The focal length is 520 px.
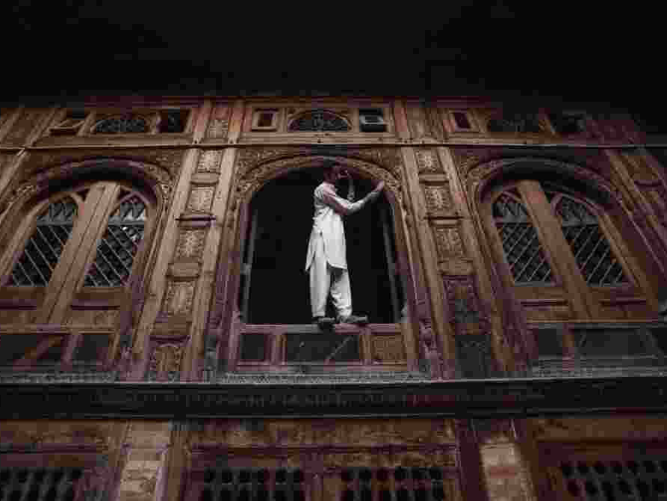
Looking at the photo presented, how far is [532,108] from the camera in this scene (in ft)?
24.6

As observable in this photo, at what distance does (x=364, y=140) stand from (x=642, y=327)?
3736 mm

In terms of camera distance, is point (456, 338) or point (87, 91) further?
point (87, 91)

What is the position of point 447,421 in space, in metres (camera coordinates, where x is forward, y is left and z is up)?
(3.78, -0.82, -1.24)

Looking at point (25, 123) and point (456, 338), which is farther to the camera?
point (25, 123)

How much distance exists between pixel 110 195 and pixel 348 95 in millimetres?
3655

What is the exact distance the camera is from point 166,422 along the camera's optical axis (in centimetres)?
369

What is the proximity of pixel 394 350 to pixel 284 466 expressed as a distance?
1411 mm

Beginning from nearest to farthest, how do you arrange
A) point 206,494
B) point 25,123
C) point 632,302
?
1. point 206,494
2. point 632,302
3. point 25,123

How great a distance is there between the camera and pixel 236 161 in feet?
20.5

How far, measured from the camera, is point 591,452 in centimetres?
365

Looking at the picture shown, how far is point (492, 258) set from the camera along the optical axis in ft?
17.1

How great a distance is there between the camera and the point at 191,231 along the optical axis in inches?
208

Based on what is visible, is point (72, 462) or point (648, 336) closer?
point (72, 462)

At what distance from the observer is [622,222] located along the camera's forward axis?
19.0 ft

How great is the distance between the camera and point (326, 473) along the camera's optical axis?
3525 mm

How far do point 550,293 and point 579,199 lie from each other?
5.84ft

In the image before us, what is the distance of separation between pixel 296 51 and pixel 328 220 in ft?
11.9

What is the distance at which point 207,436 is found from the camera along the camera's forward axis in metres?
3.65

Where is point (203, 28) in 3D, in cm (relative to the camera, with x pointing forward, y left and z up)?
(754, 189, 322)

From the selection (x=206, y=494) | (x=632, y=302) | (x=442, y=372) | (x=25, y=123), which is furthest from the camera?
(x=25, y=123)

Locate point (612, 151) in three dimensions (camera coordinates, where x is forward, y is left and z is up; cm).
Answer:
(661, -350, 124)

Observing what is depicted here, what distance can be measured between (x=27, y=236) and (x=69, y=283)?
1048mm
